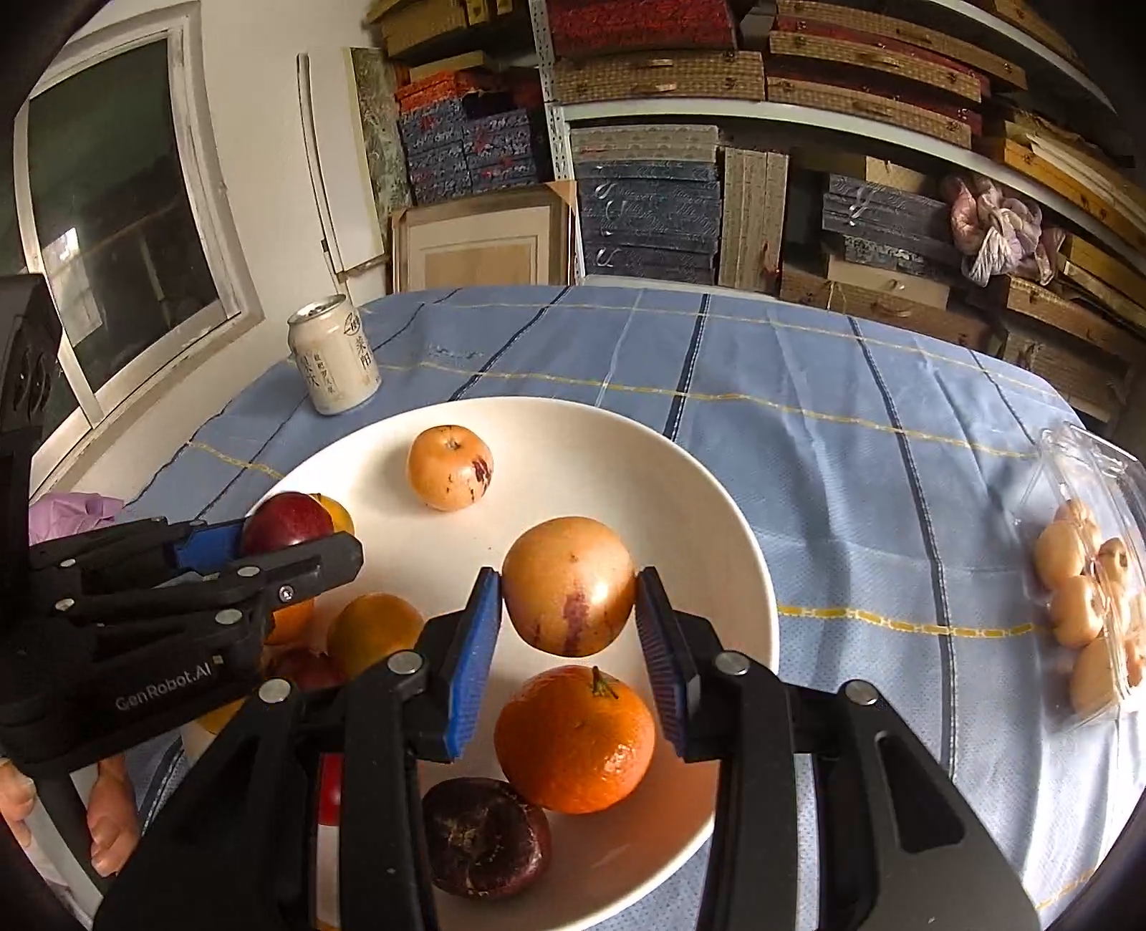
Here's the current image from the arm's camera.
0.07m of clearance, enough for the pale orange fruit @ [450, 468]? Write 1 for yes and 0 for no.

1

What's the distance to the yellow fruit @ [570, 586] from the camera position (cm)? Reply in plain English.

Along the camera's viewing axis, the yellow fruit @ [570, 586] is 10.5cm out.

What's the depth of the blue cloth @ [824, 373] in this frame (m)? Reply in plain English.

Relative to the camera, the blue cloth @ [824, 373] sits at a depth of 0.304m.

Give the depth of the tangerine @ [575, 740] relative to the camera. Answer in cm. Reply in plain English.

Relative to the camera, the tangerine @ [575, 740] sits at a depth of 9.6cm.

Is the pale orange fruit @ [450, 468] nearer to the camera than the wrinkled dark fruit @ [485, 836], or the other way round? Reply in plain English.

Looking at the wrinkled dark fruit @ [485, 836] and the pale orange fruit @ [450, 468], what sits nearer the lens is the wrinkled dark fruit.

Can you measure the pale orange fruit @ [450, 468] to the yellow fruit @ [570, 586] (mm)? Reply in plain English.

The yellow fruit @ [570, 586] lies at a distance from the pale orange fruit @ [450, 468] of about 115mm.

